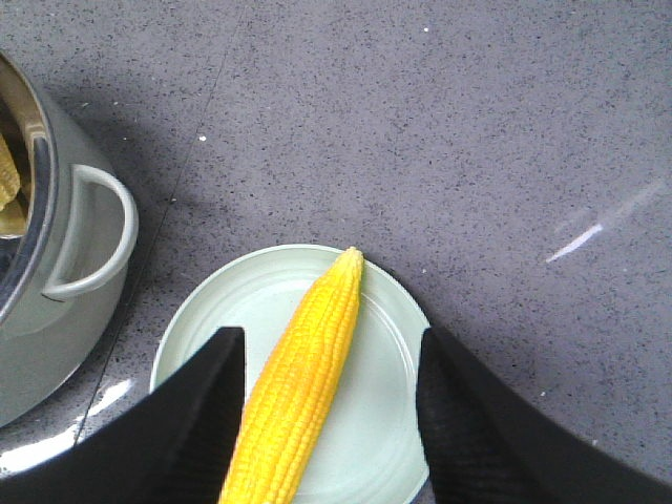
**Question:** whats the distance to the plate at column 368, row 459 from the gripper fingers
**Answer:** 27 centimetres.

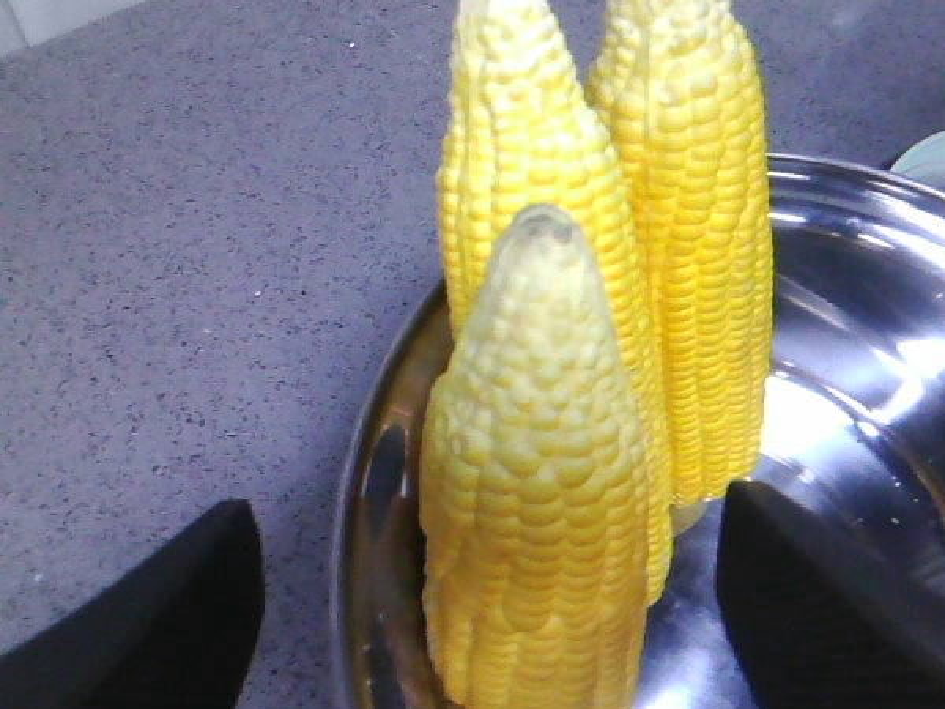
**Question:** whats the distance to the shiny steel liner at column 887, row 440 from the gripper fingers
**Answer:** 21 centimetres.

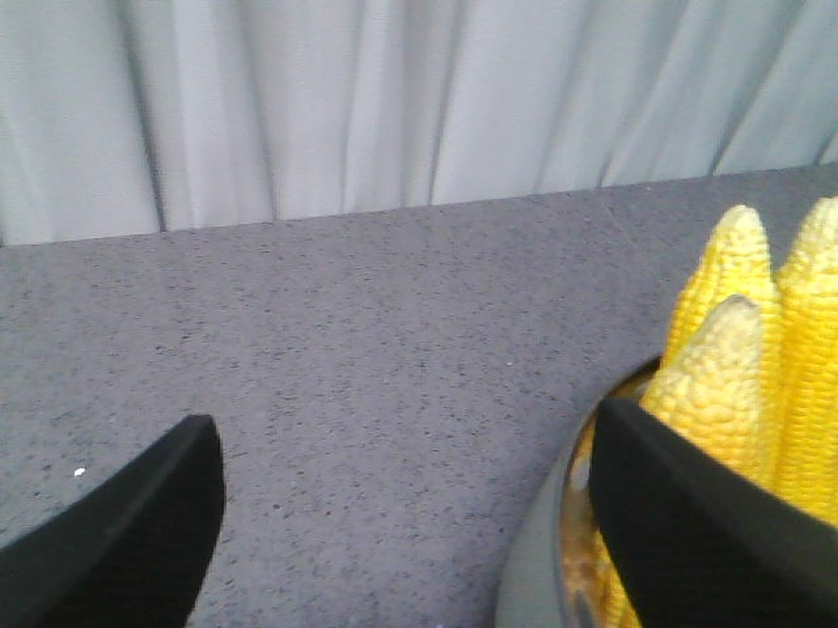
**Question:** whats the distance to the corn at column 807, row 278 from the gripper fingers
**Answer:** 22 centimetres.

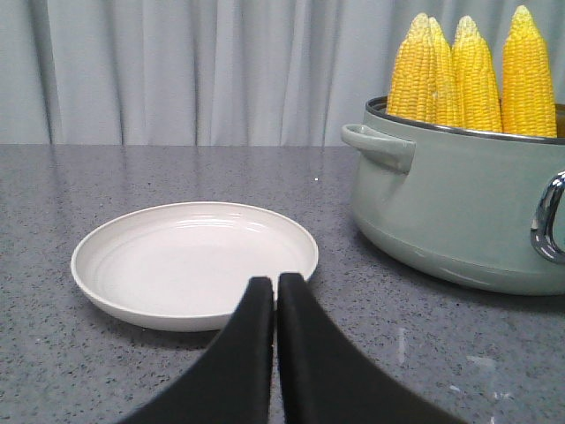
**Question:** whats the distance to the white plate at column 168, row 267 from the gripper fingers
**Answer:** 27 centimetres.

